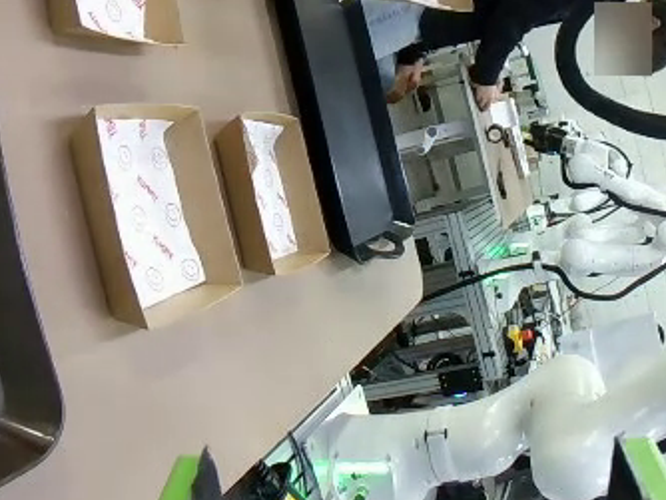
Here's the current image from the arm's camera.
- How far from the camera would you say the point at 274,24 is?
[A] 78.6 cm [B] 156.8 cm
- [A]
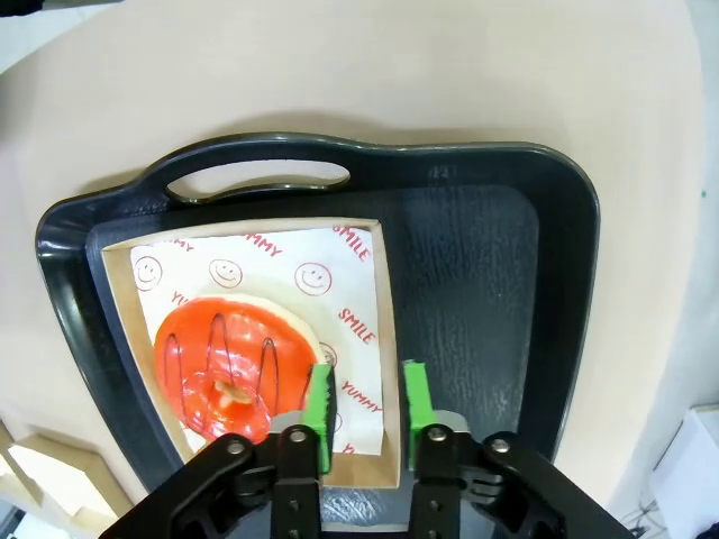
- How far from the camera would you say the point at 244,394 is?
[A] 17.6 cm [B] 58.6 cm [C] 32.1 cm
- [A]
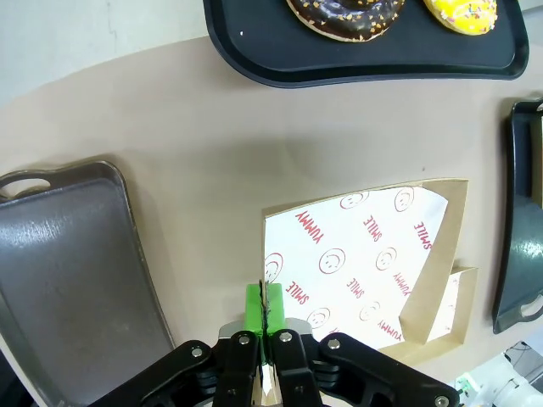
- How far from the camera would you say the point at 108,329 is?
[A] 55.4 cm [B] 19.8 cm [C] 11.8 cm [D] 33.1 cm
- [D]
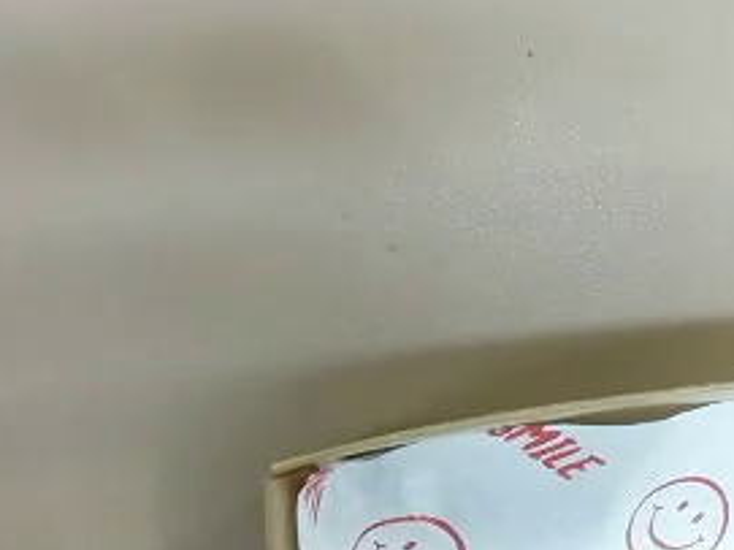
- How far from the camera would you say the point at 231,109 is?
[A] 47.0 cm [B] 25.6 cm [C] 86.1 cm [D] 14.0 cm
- [D]
